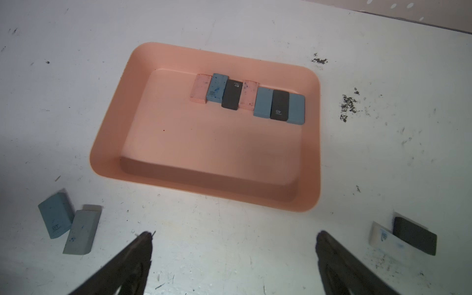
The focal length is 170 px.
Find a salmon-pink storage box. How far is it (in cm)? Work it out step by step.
Location: (172, 142)
Edges: (109, 104), (319, 142)
Apparent size = √((319 − 109)² + (142 − 104)²) = 213 px
True size ≈ 27.2 cm
Depth = focal length × true size / apparent size = 170 × 27.2 / 213 = 21.7 cm
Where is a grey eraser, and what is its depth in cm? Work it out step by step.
Location: (81, 237)
Edges: (70, 229), (94, 235)
Apparent size = √((94 − 70)² + (235 − 229)²) = 25 px
True size ≈ 2.8 cm
Depth = focal length × true size / apparent size = 170 × 2.8 / 25 = 19.0 cm
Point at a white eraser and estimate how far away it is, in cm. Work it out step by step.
Location: (382, 240)
Edges: (385, 253), (395, 236)
Apparent size = √((395 − 385)² + (253 − 236)²) = 20 px
True size ≈ 2.4 cm
Depth = focal length × true size / apparent size = 170 × 2.4 / 20 = 20.4 cm
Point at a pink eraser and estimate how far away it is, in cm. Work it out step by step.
Location: (204, 79)
Edges: (197, 102), (203, 74)
Apparent size = √((203 − 197)² + (102 − 74)²) = 29 px
True size ≈ 4.7 cm
Depth = focal length × true size / apparent size = 170 × 4.7 / 29 = 27.6 cm
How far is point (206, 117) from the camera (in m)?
0.25
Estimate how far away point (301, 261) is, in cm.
20.4
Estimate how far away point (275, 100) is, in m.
0.26
